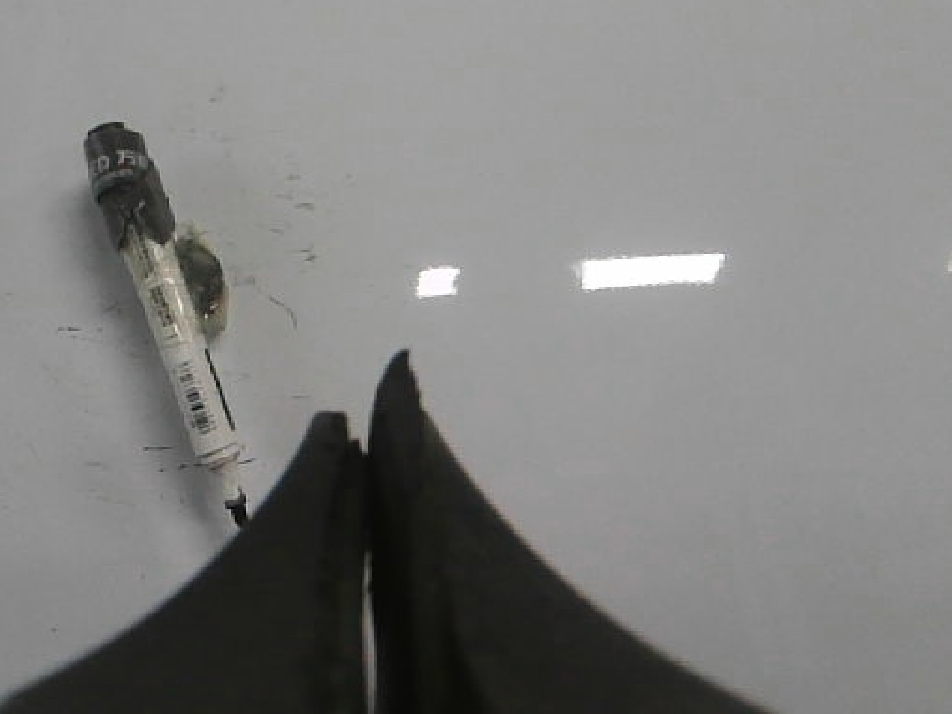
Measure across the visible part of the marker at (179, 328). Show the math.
Actual span ≈ 13.1 cm
Edge pixels: (103, 124), (245, 504)
Span in the image = √((245 − 103)² + (504 − 124)²) = 406 px
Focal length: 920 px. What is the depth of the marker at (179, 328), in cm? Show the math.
Depth = focal length × actual span ÷ span in the image = 920 × 13.1 ÷ 406 = 29.7 cm
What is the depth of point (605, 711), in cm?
5.9
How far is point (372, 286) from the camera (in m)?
0.322
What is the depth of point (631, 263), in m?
0.325
